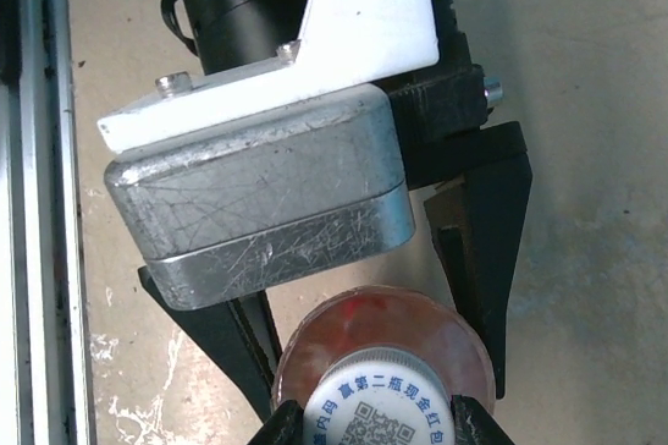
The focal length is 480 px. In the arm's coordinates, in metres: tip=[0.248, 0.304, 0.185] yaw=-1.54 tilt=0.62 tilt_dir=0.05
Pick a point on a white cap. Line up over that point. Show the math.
White cap: pixel (379, 422)
Going straight down, the gripper lands at: (379, 423)
Gap right in the image: about 0.000 m
Gap up in the image: about 0.001 m
Image right, in the arm's axes = (cos(yaw), sin(yaw)) = (cos(-1.54), sin(-1.54)) = (0.031, -1.000)
Image up, in the arm's axes = (-sin(yaw), cos(yaw)) = (1.000, 0.031)
Move = gap right * image right + gap up * image up = 0.000 * (0.031, -1.000) + 0.001 * (1.000, 0.031) = (0.001, 0.000) m
Goal = tip + move = (0.248, 0.304) + (0.001, 0.000) = (0.249, 0.304) m
Length of the move = sqrt(0.001^2 + 0.000^2) = 0.001 m
Already lined up (within 0.02 m)? 0.001 < 0.02, so yes
